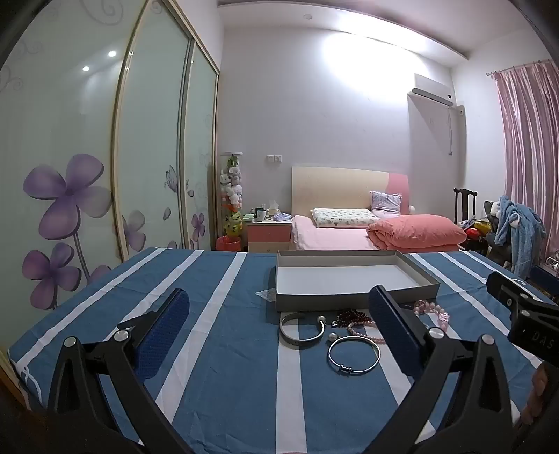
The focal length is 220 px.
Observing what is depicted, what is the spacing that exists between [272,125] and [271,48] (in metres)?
1.120

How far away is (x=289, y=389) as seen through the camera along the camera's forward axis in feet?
0.620

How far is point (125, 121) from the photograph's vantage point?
79.1 centimetres

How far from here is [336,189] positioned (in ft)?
7.736

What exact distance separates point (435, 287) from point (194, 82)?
2122 millimetres

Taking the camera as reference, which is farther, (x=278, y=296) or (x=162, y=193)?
(x=162, y=193)

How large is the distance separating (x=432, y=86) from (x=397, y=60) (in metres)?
0.608

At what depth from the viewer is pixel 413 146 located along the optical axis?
2.293 metres

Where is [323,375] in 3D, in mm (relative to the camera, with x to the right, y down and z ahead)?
(53, 176, 208)

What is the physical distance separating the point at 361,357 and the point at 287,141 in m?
2.373

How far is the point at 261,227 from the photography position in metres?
2.183

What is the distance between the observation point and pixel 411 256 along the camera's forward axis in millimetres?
564

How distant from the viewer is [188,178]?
1.661 m

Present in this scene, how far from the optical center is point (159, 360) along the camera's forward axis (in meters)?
0.067

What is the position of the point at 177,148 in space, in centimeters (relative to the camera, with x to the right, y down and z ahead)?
(-78.5, -60.3, 146.1)

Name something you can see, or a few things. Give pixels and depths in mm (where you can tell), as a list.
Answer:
- wide silver cuff [302,341]: 263 mm
- pink bead bracelet [432,309]
- nightstand [269,234]: 2193 mm
- small clear bag [266,293]
- thin silver bangle [346,369]
- shallow grey box [349,299]: 330 mm

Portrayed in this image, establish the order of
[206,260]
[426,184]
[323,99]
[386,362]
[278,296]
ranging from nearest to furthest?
1. [386,362]
2. [278,296]
3. [206,260]
4. [323,99]
5. [426,184]

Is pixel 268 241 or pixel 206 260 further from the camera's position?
pixel 268 241
